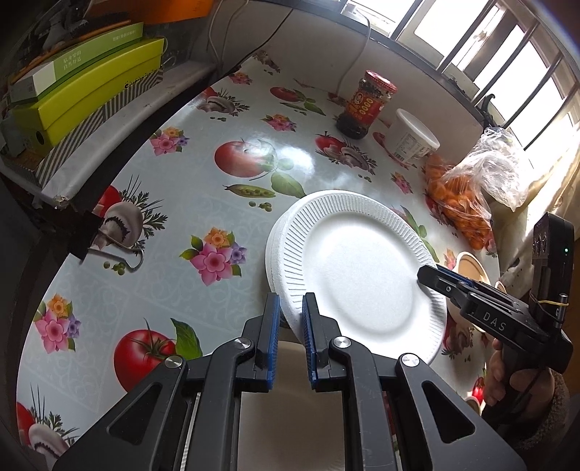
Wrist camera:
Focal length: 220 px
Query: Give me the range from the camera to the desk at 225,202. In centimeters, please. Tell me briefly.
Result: 23.0 cm, roughly.
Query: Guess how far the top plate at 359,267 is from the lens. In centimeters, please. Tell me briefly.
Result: It's about 16.7 cm away.
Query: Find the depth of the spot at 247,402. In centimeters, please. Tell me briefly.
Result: Its depth is about 14.3 cm.
